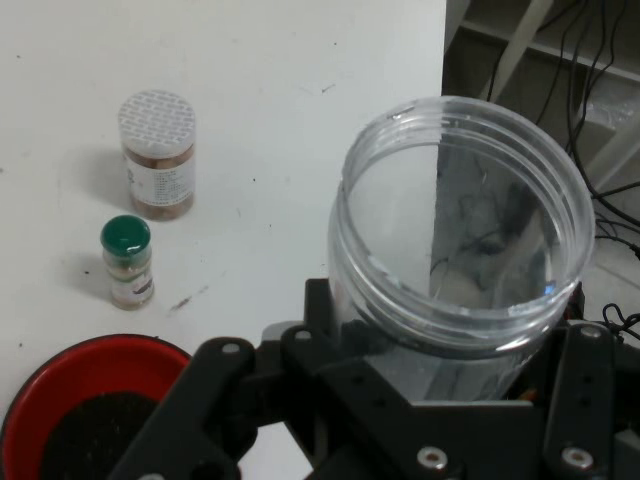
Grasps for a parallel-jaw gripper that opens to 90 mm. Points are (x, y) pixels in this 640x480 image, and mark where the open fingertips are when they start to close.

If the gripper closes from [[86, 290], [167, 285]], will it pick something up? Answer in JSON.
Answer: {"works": false, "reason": "slips"}

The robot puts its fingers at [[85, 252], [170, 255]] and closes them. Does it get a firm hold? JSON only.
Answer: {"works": true}

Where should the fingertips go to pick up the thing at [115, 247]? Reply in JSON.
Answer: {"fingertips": [[91, 261], [165, 248]]}

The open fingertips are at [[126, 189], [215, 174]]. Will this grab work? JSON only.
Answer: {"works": false, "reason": "slips"}

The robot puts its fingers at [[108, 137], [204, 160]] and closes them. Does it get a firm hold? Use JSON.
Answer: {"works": true}

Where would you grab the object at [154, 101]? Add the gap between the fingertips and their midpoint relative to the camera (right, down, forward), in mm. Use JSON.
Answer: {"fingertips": [[108, 142], [207, 140]], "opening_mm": 85, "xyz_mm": [-144, -88, 542]}

